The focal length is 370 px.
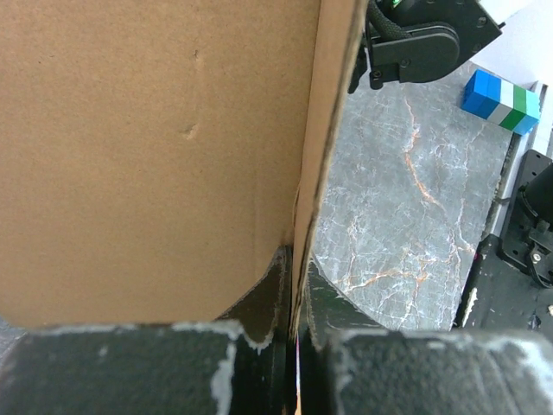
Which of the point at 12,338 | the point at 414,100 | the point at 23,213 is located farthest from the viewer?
the point at 414,100

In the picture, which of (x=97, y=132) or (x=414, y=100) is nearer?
(x=97, y=132)

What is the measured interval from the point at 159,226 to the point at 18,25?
7.2 cm

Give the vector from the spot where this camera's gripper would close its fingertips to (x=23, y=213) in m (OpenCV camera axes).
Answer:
(-0.108, -0.017, 0.005)

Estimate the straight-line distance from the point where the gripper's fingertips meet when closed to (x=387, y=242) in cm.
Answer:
23.7

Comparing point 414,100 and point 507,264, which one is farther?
point 414,100

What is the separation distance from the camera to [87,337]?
0.112ft

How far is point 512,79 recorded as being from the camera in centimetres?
62.2

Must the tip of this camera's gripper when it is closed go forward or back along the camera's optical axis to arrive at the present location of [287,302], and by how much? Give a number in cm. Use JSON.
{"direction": "back", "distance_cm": 5.6}

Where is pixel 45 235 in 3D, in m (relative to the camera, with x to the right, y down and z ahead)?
(-0.097, 0.012, 0.163)

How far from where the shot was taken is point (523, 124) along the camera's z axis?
49.2 centimetres

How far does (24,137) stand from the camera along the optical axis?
0.407ft

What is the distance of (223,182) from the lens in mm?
119

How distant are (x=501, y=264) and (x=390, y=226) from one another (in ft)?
0.403

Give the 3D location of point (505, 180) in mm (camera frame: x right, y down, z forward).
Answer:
(285, -34, 445)

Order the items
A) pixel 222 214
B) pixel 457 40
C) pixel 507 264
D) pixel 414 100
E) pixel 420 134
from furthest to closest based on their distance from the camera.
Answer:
pixel 414 100 → pixel 420 134 → pixel 507 264 → pixel 457 40 → pixel 222 214

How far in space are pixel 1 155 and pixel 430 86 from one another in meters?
0.536

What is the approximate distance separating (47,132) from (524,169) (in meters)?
0.505

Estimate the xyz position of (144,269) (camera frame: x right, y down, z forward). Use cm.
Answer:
(-5.6, 2.7, 16.4)

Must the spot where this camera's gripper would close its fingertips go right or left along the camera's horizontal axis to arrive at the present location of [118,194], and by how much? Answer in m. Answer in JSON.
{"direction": "left", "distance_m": 0.063}

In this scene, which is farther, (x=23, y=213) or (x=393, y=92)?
(x=393, y=92)

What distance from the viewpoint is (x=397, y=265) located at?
1.147 ft

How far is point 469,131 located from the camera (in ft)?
1.599

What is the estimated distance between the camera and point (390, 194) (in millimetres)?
399

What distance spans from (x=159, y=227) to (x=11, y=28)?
73 mm

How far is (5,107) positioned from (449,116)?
20.05 inches

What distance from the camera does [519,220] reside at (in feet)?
1.305
